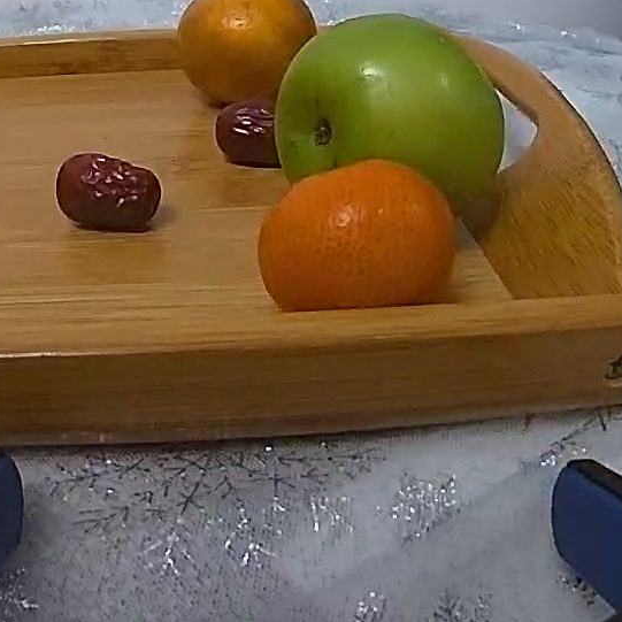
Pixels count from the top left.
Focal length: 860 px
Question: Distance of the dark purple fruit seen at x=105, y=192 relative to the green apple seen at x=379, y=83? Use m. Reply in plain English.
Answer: The actual distance between the green apple seen at x=379, y=83 and the dark purple fruit seen at x=105, y=192 is close to 0.078 metres.

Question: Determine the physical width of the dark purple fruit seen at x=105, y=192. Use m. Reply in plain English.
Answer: A gripper closing on the dark purple fruit seen at x=105, y=192 needs an opening of about 0.019 metres.

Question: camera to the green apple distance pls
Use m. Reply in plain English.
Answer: The camera sees the green apple at a depth of 0.199 metres.

